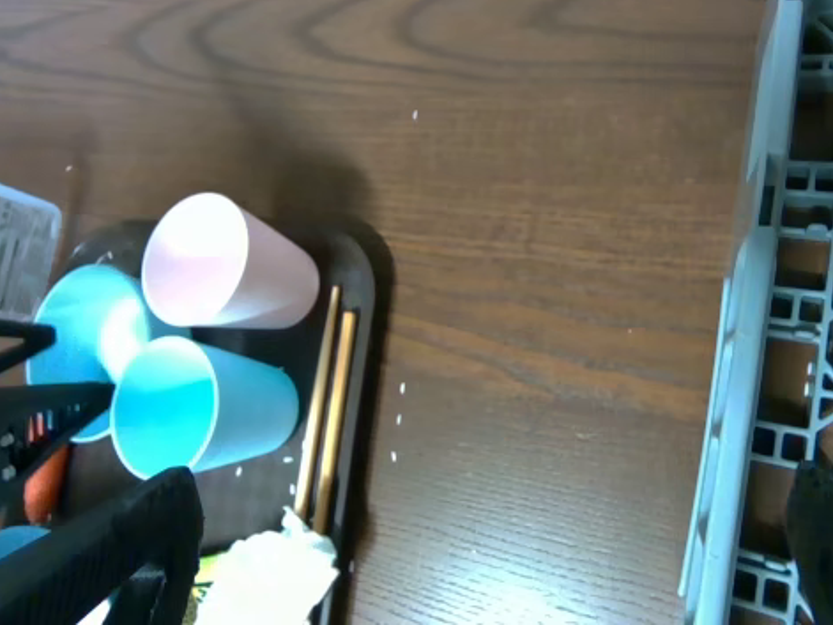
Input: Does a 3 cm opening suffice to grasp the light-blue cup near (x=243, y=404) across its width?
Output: No.
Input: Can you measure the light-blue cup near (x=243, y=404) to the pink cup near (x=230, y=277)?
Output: I get 7.2 cm.
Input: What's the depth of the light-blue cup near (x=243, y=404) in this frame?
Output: That's 32.3 cm.
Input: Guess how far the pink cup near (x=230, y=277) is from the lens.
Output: I'd say 32.0 cm.
